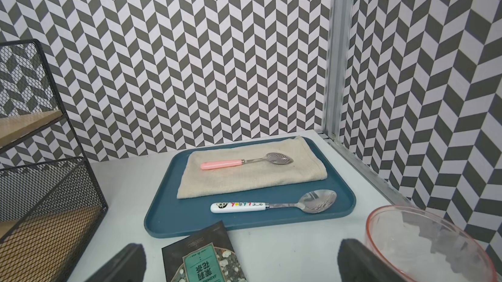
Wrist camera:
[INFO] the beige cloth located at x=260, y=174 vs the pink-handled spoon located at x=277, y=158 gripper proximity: the beige cloth
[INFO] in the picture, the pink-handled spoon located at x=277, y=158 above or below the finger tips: above
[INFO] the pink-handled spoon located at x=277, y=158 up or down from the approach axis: down
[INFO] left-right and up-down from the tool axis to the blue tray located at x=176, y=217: 8.0 centimetres left and 17.3 centimetres down
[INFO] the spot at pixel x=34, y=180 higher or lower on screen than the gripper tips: higher
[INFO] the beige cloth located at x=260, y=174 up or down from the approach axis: down
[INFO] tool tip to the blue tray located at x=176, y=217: 25.3 centimetres
